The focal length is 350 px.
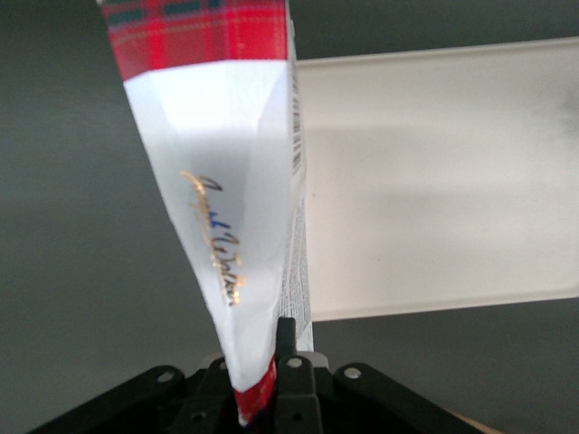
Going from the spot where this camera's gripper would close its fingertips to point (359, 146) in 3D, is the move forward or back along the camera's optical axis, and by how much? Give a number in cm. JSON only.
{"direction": "forward", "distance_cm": 19.9}

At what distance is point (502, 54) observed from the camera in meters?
0.348

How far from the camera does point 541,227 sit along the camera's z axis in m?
0.386

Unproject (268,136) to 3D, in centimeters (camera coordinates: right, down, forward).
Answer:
(-0.6, -2.1, 8.8)

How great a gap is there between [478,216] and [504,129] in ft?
0.308

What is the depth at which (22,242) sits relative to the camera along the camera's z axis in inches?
14.55

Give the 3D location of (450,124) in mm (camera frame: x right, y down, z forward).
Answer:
(163, -101, 361)

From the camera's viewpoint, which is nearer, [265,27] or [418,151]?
[265,27]

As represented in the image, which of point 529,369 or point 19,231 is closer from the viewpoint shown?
point 19,231

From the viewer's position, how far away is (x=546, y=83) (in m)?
0.355

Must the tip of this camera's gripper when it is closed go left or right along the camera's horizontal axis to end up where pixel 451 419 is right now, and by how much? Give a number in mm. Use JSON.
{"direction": "right", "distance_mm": 53}

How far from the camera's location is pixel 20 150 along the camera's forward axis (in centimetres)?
35.2

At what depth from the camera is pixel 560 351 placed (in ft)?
1.369

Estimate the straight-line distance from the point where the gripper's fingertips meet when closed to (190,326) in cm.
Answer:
26.2

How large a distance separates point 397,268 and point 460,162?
0.432 ft

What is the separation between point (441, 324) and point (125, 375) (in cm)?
37.2

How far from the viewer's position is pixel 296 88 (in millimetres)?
341

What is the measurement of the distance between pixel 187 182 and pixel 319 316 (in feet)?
1.105

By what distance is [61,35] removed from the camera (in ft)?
1.096

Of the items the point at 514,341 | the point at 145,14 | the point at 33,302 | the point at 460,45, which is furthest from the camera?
the point at 514,341

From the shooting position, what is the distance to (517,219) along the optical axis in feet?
1.258

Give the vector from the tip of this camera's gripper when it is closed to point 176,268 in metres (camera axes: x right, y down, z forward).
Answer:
(-0.113, -0.001, 0.218)

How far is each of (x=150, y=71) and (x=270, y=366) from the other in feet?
0.277

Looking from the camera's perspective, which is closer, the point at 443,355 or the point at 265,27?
the point at 265,27

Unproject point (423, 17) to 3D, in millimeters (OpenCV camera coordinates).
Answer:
(129, -200, 340)

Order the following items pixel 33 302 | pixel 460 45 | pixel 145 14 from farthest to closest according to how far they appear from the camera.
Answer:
pixel 33 302 > pixel 460 45 > pixel 145 14

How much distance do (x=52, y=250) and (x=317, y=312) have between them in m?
0.296
